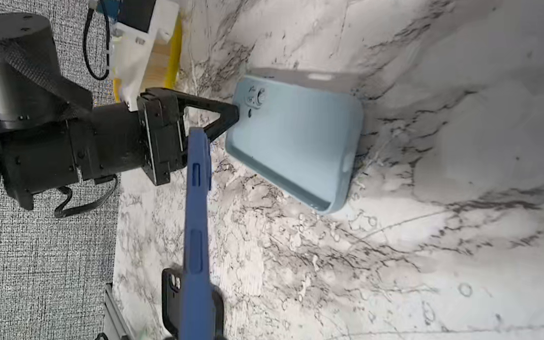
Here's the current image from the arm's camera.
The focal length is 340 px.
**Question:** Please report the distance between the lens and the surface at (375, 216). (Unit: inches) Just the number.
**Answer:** 8.6

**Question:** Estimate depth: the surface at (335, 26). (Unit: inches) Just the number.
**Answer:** 9.9

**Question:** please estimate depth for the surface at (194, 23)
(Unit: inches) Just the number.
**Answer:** 17.5

